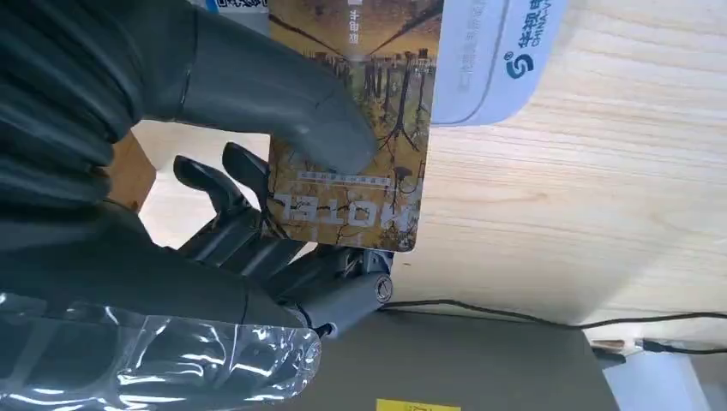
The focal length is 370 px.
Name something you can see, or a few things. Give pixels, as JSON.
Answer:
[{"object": "brown-and-gold hotel card", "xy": [386, 103]}, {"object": "white card sensor", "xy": [497, 60]}]

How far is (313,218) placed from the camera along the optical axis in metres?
0.128

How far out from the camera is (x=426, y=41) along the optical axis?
0.404ft

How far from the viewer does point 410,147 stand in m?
0.123
